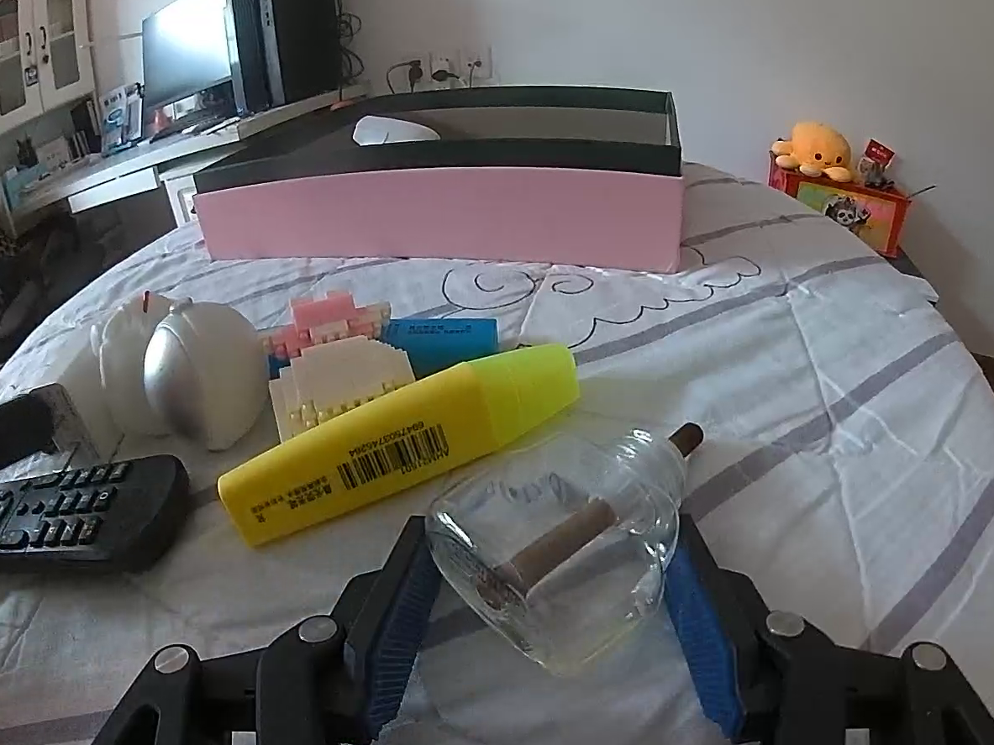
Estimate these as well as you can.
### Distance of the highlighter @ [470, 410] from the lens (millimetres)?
130 mm

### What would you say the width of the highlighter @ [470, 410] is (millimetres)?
24 mm

